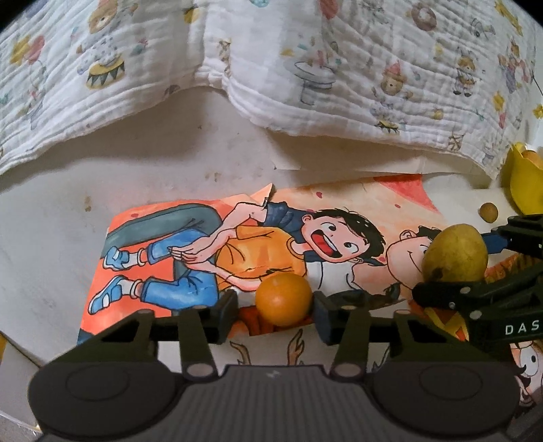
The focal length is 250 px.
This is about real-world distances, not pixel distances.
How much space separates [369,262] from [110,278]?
215 millimetres

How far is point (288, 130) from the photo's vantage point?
5.98 inches

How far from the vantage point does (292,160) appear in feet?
0.721

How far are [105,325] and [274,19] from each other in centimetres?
22.1

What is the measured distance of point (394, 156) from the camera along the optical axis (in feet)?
0.810

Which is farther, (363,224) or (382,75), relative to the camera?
(363,224)

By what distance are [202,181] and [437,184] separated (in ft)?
1.027

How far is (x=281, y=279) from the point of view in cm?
14.8

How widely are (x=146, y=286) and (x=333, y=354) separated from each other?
0.138m

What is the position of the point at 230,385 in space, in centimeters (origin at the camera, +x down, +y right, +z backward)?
(3.6, -1.0, -5.1)

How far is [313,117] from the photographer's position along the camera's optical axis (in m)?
0.150

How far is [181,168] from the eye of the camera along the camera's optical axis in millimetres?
229

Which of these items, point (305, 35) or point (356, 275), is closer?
point (305, 35)

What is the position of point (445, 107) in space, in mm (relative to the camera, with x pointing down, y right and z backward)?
(-145, 194, -208)

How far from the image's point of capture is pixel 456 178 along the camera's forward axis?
0.303 meters

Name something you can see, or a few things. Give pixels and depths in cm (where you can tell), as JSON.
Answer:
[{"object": "cartoon poster", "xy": [204, 245], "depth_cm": 20.7}, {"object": "printed muslin blanket", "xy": [305, 61], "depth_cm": 12.6}, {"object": "yellow bowl", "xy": [524, 180]}, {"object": "orange", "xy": [283, 299], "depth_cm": 14.0}]

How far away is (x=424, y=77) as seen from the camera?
0.183m

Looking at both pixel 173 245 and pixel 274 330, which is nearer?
pixel 274 330
